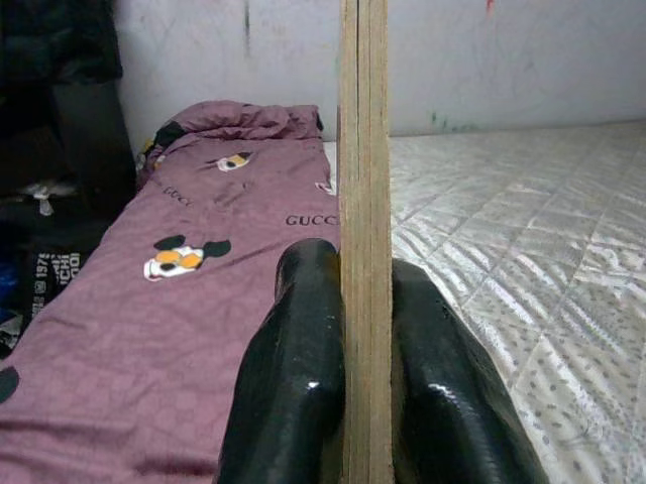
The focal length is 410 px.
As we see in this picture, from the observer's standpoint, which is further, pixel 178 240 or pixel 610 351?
pixel 178 240

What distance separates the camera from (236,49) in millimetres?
1210

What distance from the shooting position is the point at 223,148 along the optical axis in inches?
45.26

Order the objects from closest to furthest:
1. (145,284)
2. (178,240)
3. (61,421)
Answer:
(61,421)
(145,284)
(178,240)

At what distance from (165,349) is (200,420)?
120mm

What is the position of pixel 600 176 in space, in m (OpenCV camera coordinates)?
(0.631, -0.142, 0.936)

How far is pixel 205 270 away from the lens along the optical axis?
603mm

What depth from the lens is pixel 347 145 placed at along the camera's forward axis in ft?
0.255

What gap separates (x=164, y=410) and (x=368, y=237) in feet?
1.206

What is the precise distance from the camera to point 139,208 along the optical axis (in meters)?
0.814

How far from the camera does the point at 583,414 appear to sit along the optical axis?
0.373 m

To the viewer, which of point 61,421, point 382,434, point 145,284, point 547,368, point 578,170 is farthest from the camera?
point 578,170

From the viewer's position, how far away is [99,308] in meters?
0.527

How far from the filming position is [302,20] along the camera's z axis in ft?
3.951

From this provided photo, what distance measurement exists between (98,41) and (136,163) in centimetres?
43.9

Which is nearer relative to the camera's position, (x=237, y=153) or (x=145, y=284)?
(x=145, y=284)

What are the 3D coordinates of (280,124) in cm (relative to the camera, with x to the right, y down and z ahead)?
(-13.1, -33.8, 120.8)

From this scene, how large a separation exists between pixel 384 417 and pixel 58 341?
1.720 ft

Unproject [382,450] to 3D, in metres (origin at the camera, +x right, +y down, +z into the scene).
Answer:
(0.009, 0.034, 0.066)

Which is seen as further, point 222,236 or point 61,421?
point 222,236

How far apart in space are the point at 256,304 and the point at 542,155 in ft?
3.112

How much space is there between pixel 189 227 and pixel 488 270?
50.4 cm

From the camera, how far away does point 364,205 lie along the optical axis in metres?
0.072
